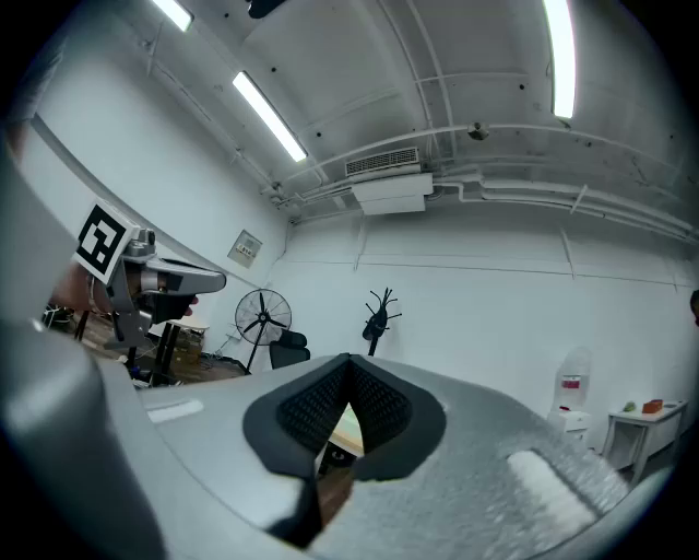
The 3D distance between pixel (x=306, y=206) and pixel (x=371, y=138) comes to 1.66m.
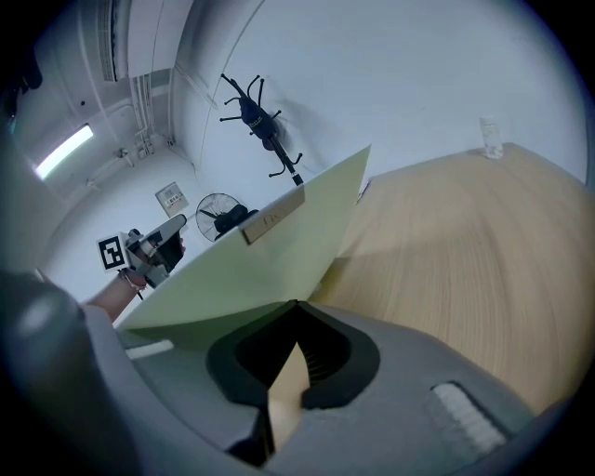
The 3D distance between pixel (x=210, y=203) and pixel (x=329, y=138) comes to 1.73m.
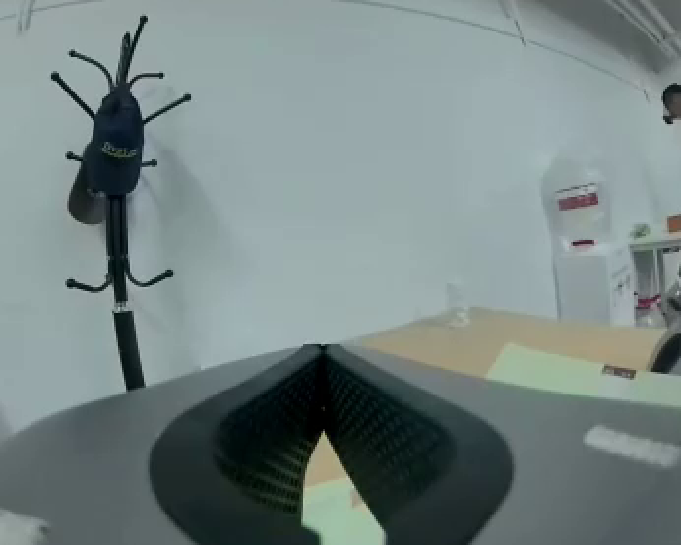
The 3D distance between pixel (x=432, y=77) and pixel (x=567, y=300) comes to 1.23m.
